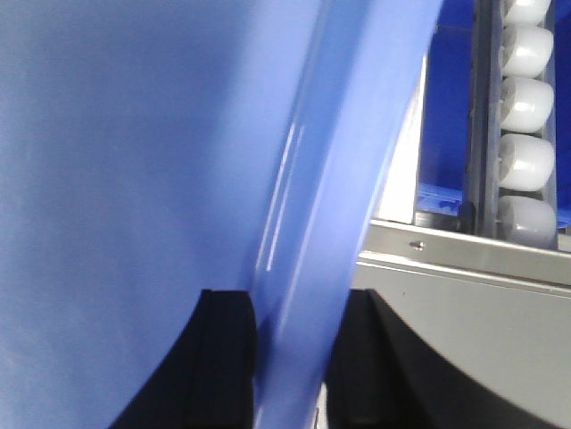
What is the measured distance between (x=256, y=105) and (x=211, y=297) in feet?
0.310

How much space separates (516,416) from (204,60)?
0.524 ft

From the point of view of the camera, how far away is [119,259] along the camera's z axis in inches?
6.99

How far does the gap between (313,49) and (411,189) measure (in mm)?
103

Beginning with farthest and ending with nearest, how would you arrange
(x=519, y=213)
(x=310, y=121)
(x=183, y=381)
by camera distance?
(x=519, y=213)
(x=310, y=121)
(x=183, y=381)

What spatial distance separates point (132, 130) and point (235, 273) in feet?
0.229

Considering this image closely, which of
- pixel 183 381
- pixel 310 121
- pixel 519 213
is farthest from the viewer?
pixel 519 213

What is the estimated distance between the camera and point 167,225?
0.176m

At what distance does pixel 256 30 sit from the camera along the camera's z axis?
17.8 centimetres

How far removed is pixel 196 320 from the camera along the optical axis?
3.75 inches

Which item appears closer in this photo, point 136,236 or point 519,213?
point 136,236

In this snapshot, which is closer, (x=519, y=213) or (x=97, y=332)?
(x=97, y=332)

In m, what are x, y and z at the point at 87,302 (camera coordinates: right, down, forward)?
(-0.079, 0.041, 0.178)

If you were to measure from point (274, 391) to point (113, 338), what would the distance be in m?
0.104

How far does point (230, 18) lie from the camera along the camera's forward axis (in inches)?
7.10

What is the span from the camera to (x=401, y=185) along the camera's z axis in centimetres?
23.5

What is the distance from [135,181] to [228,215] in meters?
0.040

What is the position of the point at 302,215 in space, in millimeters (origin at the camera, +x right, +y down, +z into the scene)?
(5, 4, 113)

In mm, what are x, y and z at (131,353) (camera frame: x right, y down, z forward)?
(-61, 61, 176)

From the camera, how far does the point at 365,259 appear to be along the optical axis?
25.4cm

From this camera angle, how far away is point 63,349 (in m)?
0.177

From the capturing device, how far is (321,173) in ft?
0.326
